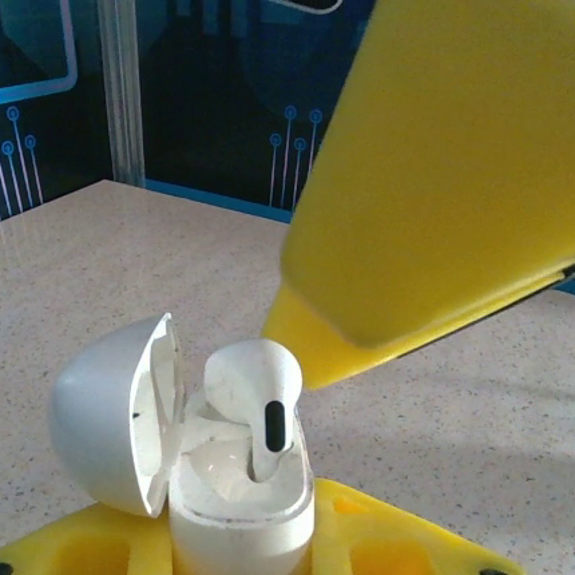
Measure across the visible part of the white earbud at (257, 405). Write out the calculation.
Real span ≈ 1.2 cm
Opposite edges: (232, 420), (301, 382)
Apparent span = √((301 - 232)² + (420 - 382)²) = 79 px
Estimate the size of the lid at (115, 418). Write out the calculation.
Real span ≈ 2.6 cm
Opposite edges: (106, 503), (126, 326)
Apparent span = √((126 - 106)² + (503 - 326)²) = 178 px
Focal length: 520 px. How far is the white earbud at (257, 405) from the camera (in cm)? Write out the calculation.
Depth = focal length · real span / apparent span = 520 · 1.2 / 79 = 7.9 cm
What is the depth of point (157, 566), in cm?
6.2
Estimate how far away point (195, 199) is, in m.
0.806
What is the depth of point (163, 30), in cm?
72.3
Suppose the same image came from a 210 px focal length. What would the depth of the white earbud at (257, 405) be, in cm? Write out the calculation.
Depth = focal length · real span / apparent span = 210 · 1.2 / 79 = 3.2 cm
